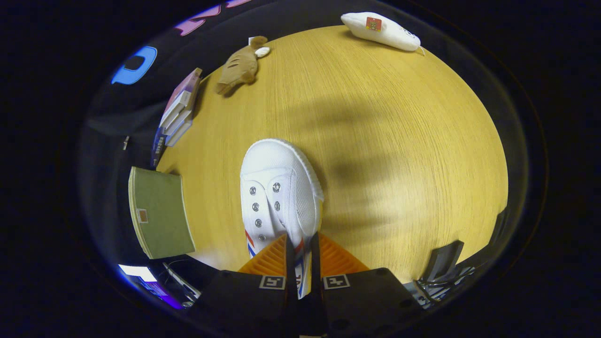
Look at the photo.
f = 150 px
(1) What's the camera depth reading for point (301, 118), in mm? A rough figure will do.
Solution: 221
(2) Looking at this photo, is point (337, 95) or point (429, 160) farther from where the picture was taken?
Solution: point (337, 95)
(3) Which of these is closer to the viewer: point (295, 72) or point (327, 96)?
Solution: point (327, 96)
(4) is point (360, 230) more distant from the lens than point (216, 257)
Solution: No
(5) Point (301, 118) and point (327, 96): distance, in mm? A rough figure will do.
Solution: 58
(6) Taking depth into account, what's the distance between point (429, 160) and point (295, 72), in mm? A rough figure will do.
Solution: 291
